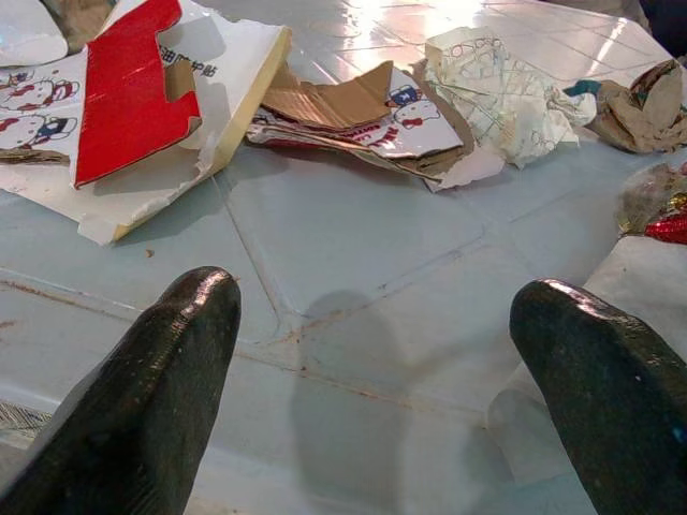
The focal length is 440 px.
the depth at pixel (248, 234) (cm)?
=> About 17.6 centimeters.
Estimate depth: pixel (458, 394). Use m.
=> About 0.136 meters.
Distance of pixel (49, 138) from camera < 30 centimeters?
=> Yes.
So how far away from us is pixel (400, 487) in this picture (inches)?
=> About 4.5 inches.
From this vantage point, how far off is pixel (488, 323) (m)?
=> About 0.159 meters.
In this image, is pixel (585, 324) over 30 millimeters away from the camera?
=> Yes.
